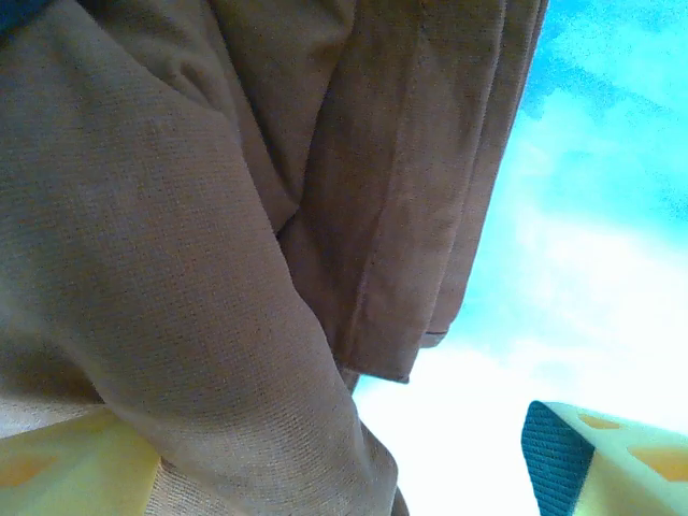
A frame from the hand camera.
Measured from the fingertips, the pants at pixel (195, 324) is 5 cm away.
